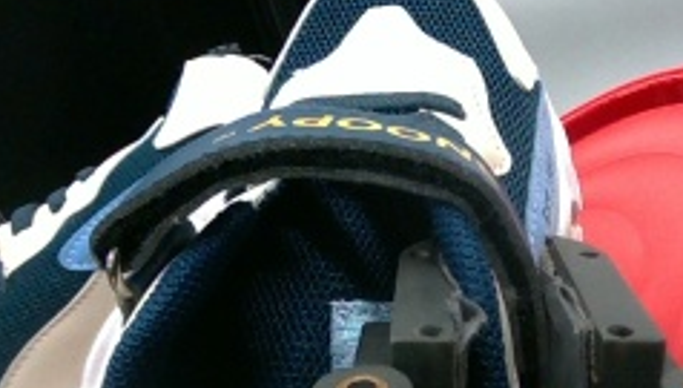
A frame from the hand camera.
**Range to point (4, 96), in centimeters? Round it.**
It's 113 cm away.

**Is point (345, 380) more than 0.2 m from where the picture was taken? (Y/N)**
N.

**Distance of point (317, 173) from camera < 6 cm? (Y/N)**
N.

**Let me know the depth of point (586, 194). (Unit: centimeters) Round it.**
Roughly 24 cm from the viewpoint.

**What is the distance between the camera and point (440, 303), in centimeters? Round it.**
8 cm or so.

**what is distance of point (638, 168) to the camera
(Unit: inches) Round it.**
Close to 9 in.

